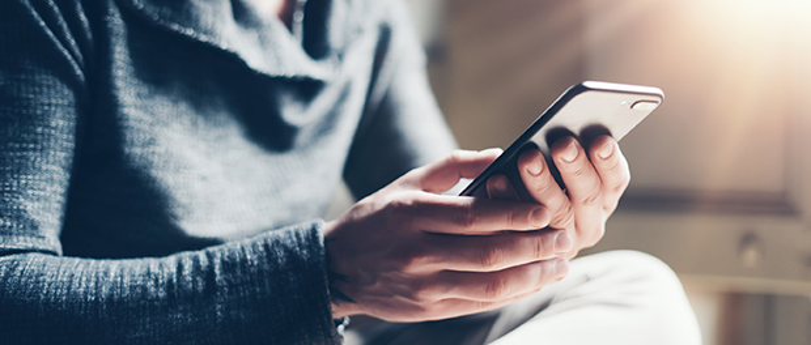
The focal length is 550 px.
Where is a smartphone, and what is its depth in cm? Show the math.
Position in the image: (578, 123)
Edge pixels: (461, 194), (659, 89)
Size in the image = sqrt((659 - 461)^2 + (194 - 89)^2) = 224 px
True size: about 14.0 cm
Depth = focal length * true size / size in the image = 550 * 14.0 / 224 = 34.4 cm
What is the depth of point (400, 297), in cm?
36.9
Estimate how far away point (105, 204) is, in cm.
43.1
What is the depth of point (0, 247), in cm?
35.1
